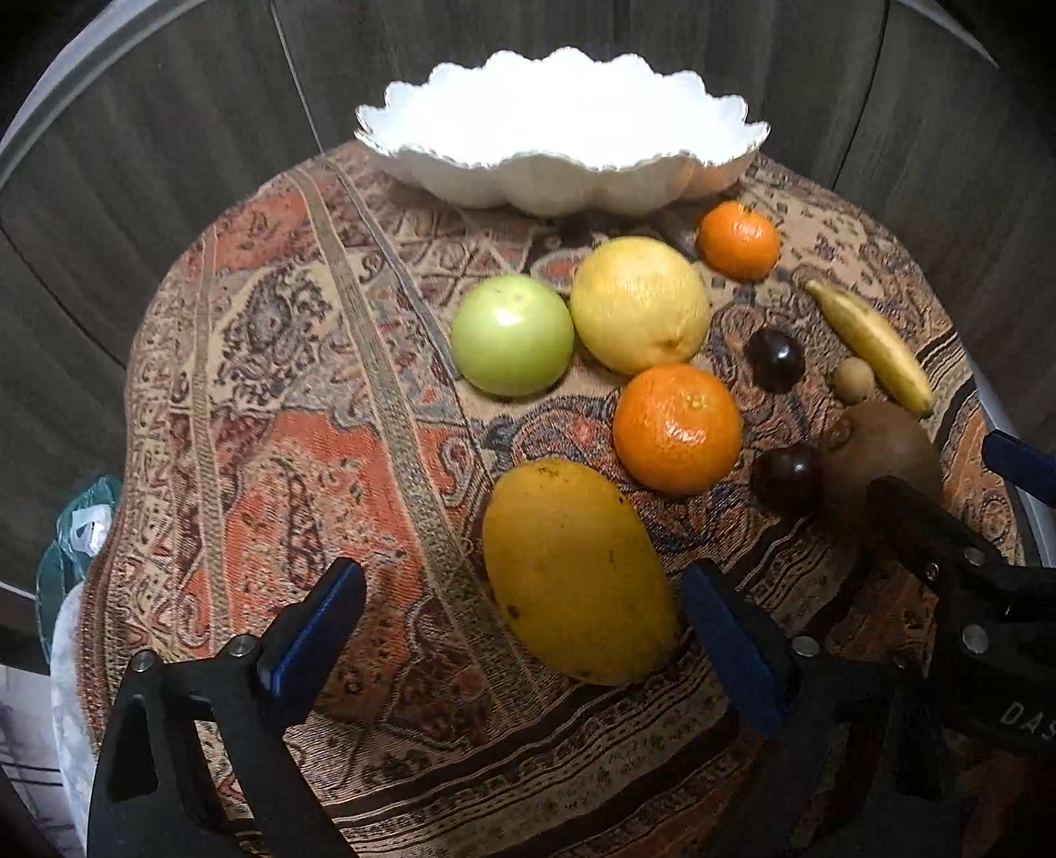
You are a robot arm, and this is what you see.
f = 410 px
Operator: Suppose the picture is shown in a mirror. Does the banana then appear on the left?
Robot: yes
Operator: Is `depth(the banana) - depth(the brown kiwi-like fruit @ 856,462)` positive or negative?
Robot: positive
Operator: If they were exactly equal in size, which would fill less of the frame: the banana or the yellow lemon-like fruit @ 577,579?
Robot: the banana
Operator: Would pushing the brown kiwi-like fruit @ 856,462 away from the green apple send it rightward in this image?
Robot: yes
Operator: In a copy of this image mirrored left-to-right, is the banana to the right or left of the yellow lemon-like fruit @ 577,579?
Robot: left
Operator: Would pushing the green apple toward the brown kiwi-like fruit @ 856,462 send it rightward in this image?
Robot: yes
